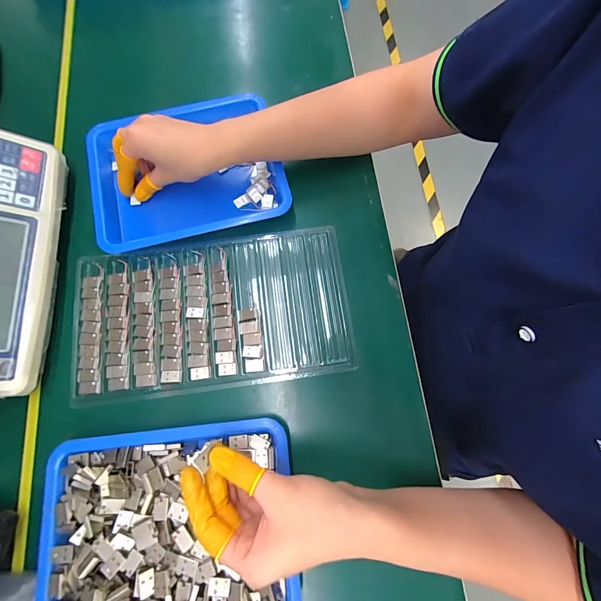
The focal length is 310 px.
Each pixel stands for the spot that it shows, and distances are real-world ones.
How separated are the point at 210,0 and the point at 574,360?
0.615 meters

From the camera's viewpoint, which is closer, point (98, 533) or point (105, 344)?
point (98, 533)

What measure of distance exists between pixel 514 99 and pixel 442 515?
29.9 centimetres

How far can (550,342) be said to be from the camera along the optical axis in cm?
18.5

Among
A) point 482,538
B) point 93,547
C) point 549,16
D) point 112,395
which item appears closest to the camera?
point 549,16

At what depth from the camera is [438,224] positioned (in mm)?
1187

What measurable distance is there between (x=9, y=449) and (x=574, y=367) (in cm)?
46.9

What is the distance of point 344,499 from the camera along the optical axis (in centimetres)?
21.1

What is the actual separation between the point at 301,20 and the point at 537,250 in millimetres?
467

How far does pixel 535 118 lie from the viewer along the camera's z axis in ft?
0.672

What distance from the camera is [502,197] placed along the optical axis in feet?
0.748

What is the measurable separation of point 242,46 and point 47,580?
25.13 inches

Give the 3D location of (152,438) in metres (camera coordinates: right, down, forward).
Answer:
(-0.137, 0.128, 0.288)

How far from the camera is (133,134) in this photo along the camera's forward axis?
0.301m

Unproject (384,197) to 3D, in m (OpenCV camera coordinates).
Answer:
(0.326, -0.402, 1.216)

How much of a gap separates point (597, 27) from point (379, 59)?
1730 millimetres

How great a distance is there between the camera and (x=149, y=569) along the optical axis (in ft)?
0.871

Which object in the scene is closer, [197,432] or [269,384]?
[197,432]

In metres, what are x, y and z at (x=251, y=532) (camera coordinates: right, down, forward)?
(-0.034, 0.161, 0.216)

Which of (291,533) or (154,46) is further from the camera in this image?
(154,46)

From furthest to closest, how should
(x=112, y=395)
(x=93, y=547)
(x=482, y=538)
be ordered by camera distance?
(x=112, y=395), (x=93, y=547), (x=482, y=538)

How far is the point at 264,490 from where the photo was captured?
0.694 feet

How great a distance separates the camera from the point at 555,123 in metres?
0.193
